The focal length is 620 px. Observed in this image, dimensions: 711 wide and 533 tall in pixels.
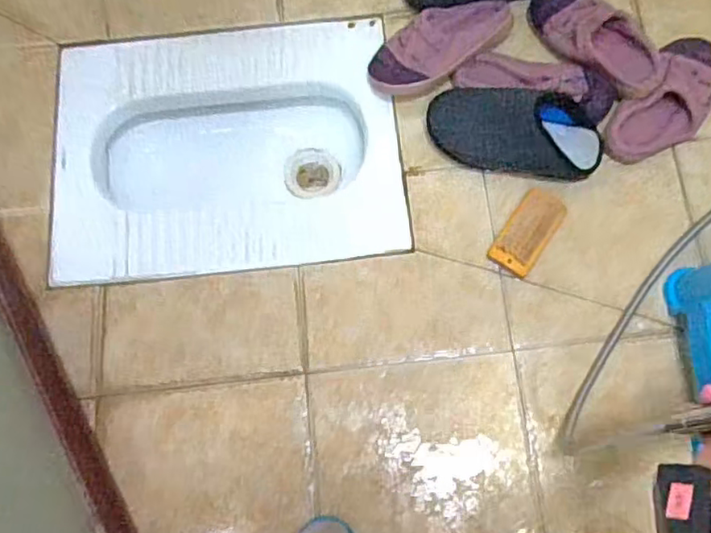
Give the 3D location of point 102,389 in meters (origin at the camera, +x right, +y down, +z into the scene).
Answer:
(-0.351, 0.172, 0.873)

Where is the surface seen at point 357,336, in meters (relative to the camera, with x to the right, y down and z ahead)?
(0.004, 0.102, 0.889)

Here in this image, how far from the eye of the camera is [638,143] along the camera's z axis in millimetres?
929

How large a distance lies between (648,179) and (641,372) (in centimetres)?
29.4

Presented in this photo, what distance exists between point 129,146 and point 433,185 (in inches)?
19.04

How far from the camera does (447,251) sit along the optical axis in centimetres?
92.1

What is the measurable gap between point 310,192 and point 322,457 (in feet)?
1.593

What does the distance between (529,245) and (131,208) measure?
23.27 inches

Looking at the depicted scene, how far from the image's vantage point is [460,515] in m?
0.801

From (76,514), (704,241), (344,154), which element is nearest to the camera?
(76,514)

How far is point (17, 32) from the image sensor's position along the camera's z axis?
101.8cm

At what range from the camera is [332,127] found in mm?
1119

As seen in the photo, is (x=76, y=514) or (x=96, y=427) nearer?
(x=76, y=514)

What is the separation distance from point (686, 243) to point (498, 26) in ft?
1.463

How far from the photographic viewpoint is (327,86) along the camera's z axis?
3.357 ft

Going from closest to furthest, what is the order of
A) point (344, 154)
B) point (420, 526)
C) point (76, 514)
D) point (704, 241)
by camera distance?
point (76, 514) < point (420, 526) < point (704, 241) < point (344, 154)

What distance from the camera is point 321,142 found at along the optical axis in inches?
44.17

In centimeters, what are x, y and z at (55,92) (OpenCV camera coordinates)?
(-47.0, -27.3, 100.2)

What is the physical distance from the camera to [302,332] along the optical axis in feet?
2.917

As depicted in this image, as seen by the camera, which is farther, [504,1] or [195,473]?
[504,1]

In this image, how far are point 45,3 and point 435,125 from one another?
2.152 feet

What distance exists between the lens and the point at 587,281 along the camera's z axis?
2.906ft

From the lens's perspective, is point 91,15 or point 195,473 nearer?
point 195,473
